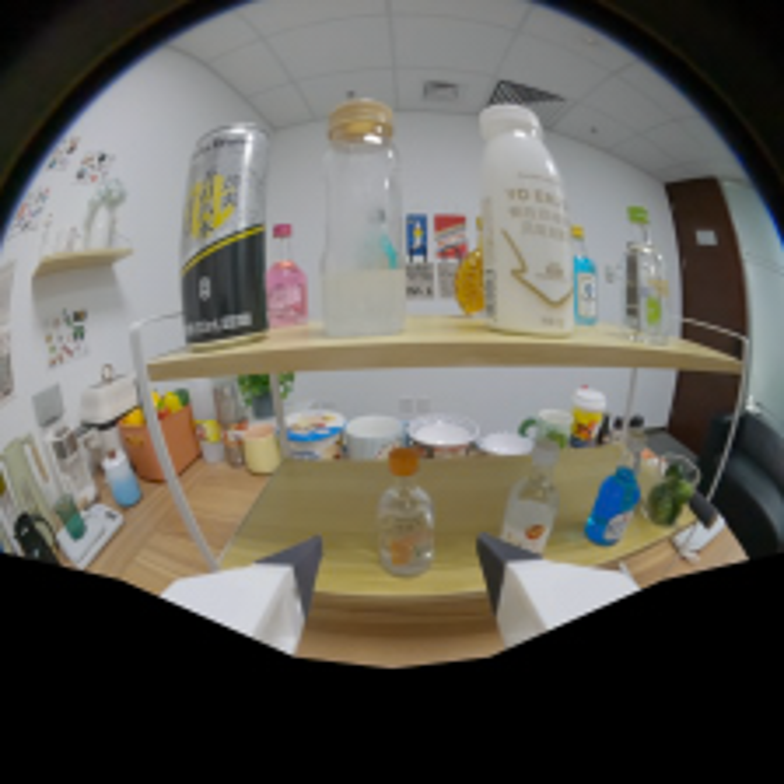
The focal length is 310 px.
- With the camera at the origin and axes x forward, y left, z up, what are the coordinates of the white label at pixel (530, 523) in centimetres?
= 17.7, -9.3, -8.7
